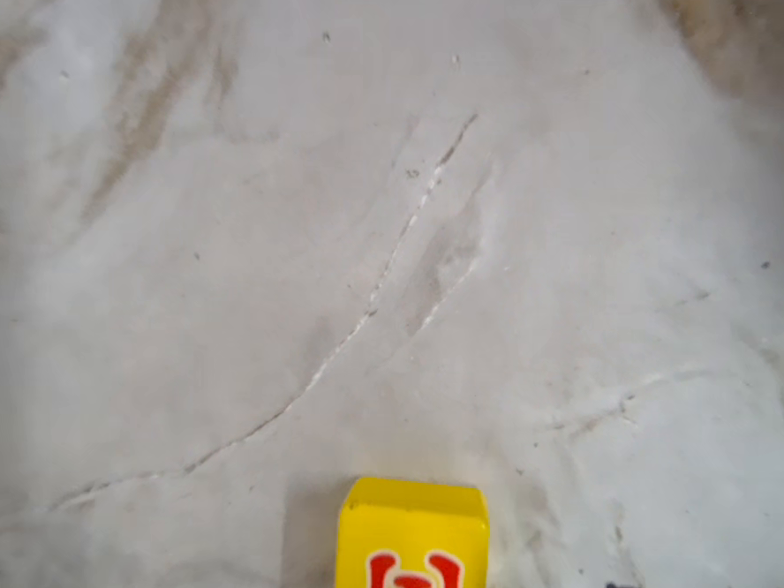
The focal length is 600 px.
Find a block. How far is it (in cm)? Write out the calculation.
Location: (411, 528)
Edge pixels: (335, 571), (486, 582)
Apparent span = √((486 − 335)² + (582 − 571)²) = 151 px
Actual span ≈ 2.8 cm
Depth = focal length × actual span ÷ apparent span = 600 × 2.8 ÷ 151 = 11.1 cm
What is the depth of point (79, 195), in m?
0.141
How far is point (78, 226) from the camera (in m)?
0.141
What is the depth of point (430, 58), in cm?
13.1
